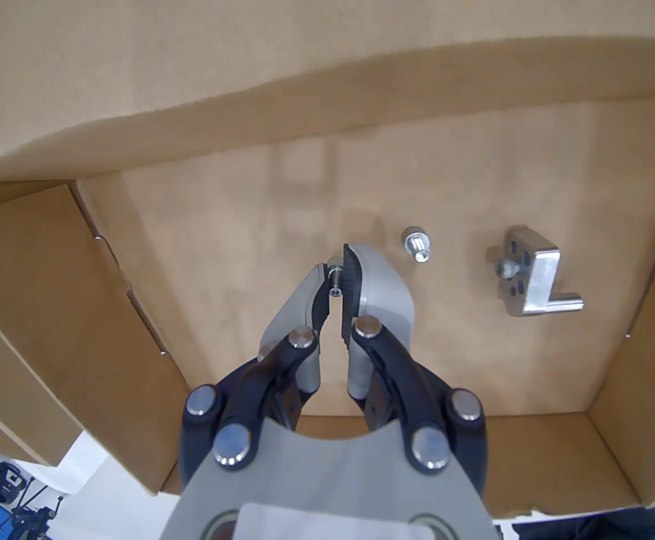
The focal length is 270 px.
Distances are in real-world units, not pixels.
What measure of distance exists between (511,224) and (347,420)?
175 millimetres

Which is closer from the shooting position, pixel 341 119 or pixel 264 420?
pixel 264 420

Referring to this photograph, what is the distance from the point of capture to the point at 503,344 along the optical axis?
0.16m

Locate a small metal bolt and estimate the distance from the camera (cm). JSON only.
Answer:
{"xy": [336, 280], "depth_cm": 12.4}

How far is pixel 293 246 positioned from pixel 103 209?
0.365 feet

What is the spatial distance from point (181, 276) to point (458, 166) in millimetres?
160

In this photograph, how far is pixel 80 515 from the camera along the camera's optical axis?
19.0cm

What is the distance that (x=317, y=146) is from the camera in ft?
0.39

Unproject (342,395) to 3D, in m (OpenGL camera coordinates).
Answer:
(0.013, -0.092, -0.197)

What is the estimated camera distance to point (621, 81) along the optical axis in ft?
0.23

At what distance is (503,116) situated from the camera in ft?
0.34

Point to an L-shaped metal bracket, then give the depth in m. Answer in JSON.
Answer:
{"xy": [532, 279], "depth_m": 0.114}

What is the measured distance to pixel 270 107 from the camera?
0.07m

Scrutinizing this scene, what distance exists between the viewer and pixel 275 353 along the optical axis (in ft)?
0.28

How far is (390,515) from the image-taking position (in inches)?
1.93

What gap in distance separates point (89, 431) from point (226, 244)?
0.13 meters

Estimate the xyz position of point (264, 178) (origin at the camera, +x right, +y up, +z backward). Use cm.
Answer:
(-2.9, 4.4, -12.7)

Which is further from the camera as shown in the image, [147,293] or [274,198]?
[147,293]

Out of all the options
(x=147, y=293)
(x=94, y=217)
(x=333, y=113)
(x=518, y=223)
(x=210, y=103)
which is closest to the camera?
(x=210, y=103)
